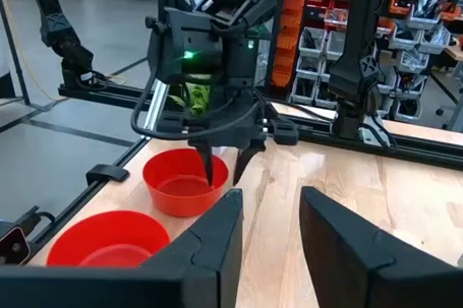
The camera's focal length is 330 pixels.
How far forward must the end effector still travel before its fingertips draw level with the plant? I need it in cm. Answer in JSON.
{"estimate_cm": 41.0}
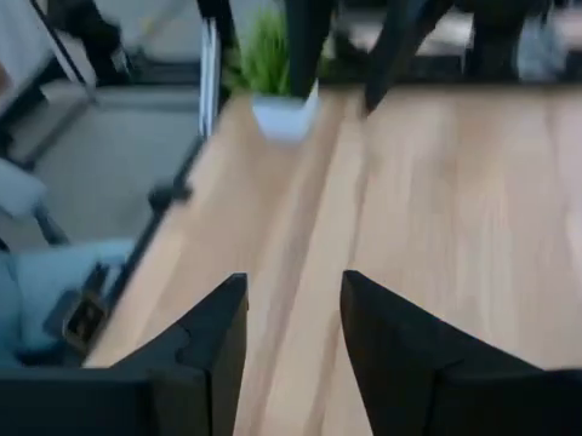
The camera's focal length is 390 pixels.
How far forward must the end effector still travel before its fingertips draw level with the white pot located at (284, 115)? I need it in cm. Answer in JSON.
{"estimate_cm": 39.8}
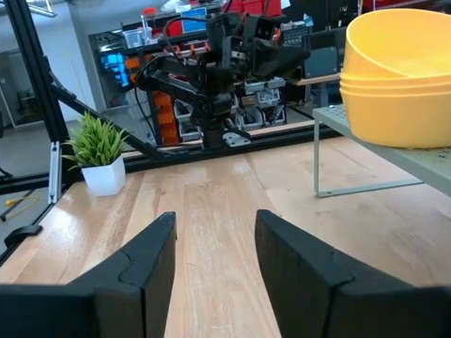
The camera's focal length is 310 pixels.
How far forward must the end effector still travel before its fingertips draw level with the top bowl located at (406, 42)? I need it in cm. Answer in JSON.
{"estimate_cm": 20.6}
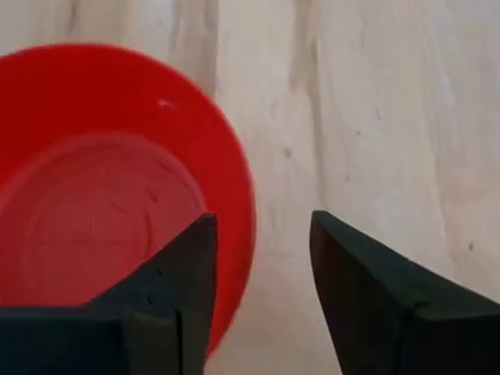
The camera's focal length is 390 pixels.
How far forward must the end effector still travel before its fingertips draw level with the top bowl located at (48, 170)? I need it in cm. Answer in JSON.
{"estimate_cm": 5.5}
